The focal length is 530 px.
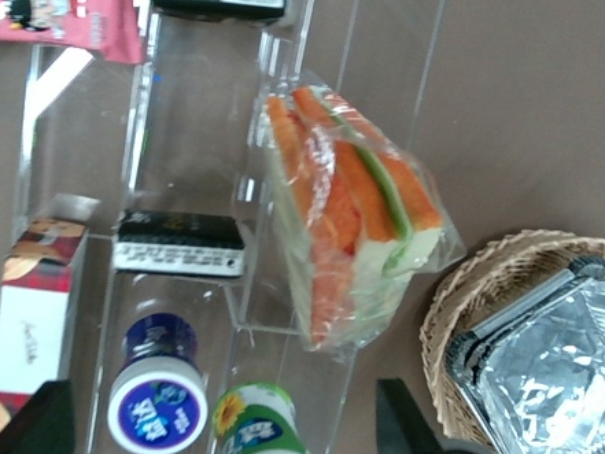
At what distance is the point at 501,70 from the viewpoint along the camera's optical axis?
46.1 cm

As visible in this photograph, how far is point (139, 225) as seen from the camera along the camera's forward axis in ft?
0.989

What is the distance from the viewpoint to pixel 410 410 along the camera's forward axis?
123 mm

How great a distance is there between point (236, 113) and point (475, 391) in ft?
0.977

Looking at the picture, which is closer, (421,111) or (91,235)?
(91,235)

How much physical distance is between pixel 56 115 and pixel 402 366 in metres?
0.386

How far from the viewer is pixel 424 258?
0.662 feet

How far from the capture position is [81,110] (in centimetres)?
39.6

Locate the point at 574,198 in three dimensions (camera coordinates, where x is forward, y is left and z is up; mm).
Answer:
(512, -254, 28)

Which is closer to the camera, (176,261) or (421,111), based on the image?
(176,261)

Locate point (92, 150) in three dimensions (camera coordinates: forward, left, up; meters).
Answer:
(0.406, 0.167, 0.061)

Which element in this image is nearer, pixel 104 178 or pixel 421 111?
pixel 104 178

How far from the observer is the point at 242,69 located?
41.4 centimetres

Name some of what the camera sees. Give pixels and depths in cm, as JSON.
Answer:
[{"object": "sandwich", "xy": [353, 216], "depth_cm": 20.8}]

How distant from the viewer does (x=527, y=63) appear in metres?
0.464

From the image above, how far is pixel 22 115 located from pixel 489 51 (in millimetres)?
385

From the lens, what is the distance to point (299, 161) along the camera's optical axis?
0.763ft

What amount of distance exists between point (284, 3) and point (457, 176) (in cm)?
26.5
